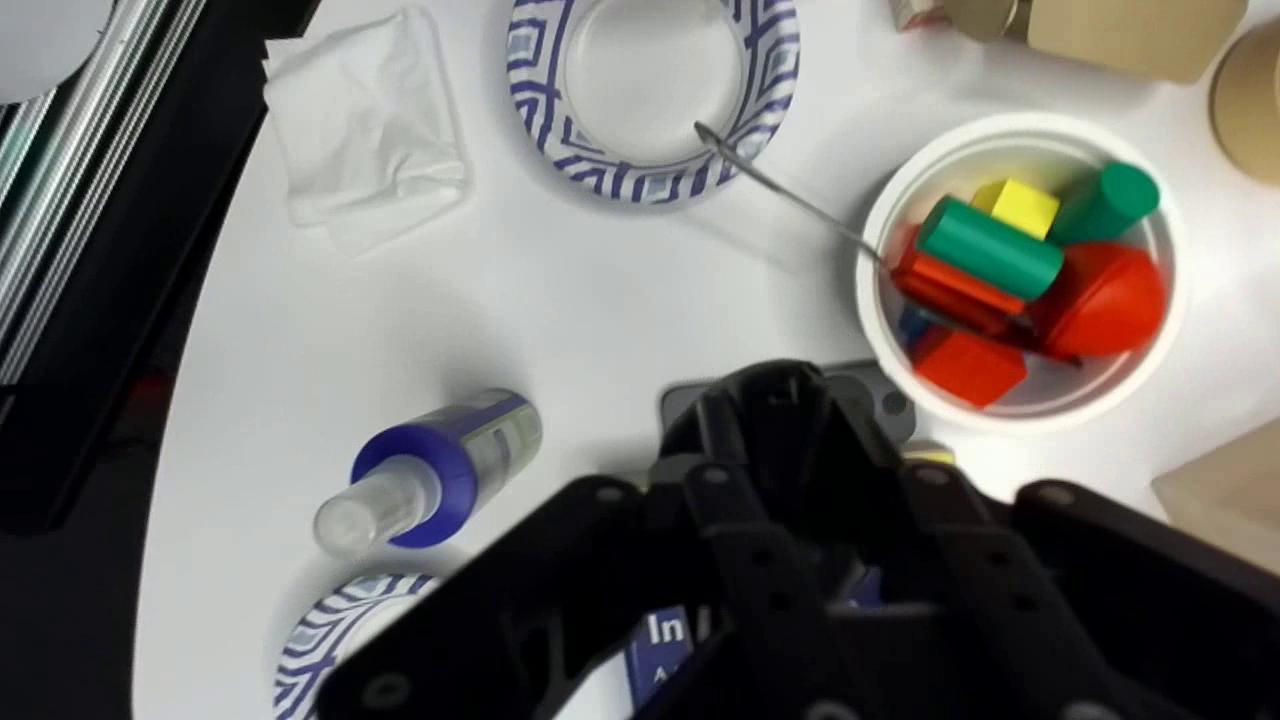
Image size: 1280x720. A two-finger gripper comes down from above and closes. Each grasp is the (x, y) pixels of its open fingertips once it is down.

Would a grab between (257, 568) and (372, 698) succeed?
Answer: No

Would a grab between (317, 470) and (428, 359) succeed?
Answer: No

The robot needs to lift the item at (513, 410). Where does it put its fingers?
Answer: [[320, 442], [440, 574]]

